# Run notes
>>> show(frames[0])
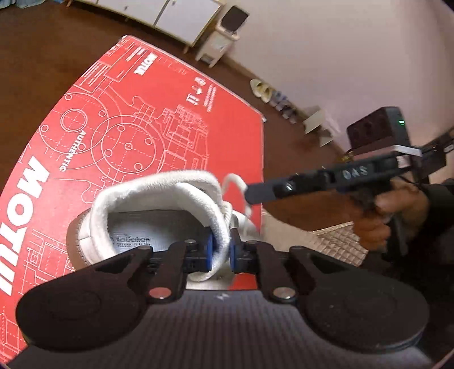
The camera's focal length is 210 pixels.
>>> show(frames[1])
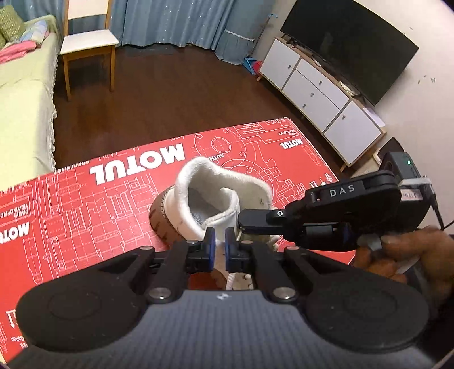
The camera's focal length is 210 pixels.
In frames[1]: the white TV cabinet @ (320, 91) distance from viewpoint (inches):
63.2
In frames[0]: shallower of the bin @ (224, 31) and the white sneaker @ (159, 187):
white sneaker
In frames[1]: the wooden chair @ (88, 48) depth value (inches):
36.8
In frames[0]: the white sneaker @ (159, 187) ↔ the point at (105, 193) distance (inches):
1.6
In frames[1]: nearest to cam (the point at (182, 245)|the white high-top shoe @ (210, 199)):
point at (182, 245)
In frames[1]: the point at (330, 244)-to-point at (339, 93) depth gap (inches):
50.0
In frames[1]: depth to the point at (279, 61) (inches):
71.7
